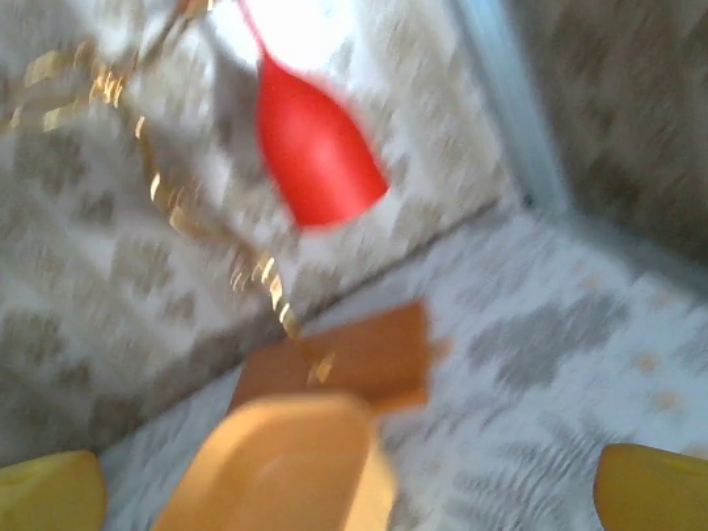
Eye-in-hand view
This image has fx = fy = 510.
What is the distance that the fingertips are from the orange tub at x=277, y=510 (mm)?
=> 340
